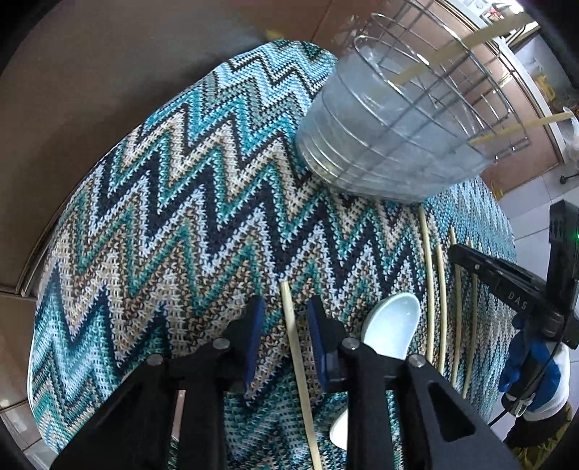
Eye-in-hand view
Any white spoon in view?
Yes.
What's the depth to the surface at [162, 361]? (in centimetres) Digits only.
6.2
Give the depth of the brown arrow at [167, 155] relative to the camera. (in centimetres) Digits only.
No brown arrow in this image.
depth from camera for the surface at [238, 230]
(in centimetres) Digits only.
12.9
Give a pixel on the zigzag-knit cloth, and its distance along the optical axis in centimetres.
[173, 203], 12.1 centimeters
